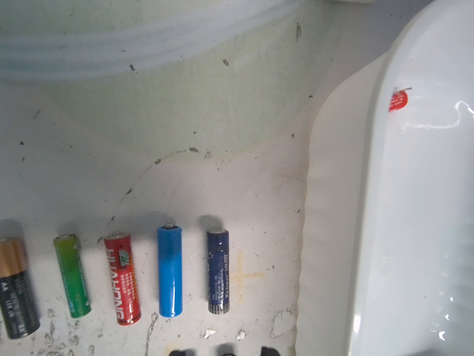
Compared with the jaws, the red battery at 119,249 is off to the left.
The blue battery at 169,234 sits 6.2cm from the gripper's fingertips.
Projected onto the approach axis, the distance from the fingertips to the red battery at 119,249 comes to 4.4cm.
